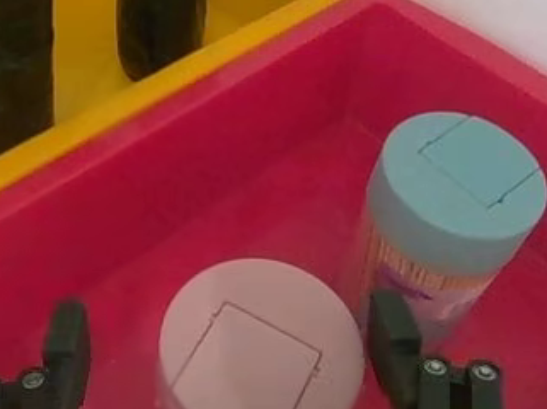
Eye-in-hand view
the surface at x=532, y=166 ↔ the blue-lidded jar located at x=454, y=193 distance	2.8 cm
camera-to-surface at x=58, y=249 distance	21.6 cm
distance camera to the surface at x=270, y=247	27.3 cm
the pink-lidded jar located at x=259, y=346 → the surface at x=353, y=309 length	9.2 cm
